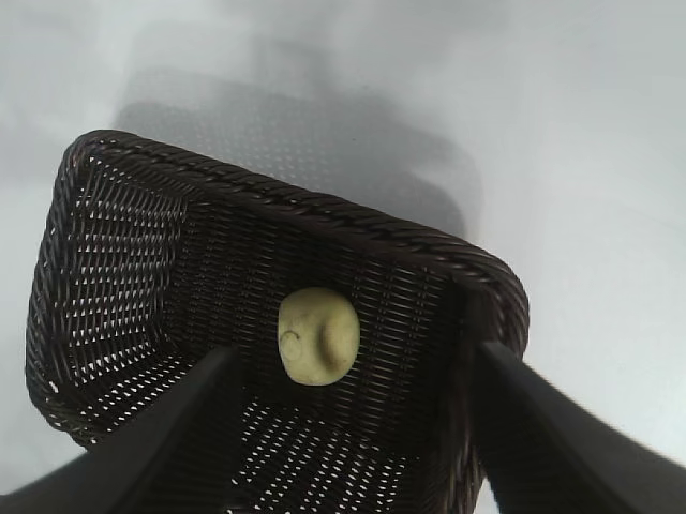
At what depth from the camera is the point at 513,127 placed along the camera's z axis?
0.355m

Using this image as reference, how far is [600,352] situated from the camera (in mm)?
330

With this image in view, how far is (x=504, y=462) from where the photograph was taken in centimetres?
10.0

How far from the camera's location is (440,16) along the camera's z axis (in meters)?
0.376

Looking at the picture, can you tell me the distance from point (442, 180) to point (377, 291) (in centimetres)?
8.7

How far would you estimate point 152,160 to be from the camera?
12.71 inches

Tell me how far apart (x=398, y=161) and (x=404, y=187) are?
1.9cm

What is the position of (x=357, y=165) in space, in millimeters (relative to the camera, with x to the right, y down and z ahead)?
(8, -56, 387)

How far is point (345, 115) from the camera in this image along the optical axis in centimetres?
39.2

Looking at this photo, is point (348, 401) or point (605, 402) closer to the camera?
point (605, 402)

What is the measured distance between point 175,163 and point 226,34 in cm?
16.0

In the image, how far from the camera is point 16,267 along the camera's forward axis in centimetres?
48.8

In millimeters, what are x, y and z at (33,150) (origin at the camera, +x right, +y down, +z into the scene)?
(-274, -83, 486)

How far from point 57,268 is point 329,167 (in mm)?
192

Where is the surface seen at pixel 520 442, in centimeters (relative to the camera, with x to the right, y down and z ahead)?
(2.9, 3.3, 9.2)

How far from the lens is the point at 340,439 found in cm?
37.6

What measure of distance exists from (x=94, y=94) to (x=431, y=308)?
1.091 feet

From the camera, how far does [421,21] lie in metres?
0.379

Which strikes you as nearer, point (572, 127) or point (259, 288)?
point (572, 127)

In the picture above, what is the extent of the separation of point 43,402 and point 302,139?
24.8cm

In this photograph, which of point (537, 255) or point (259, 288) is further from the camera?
point (259, 288)
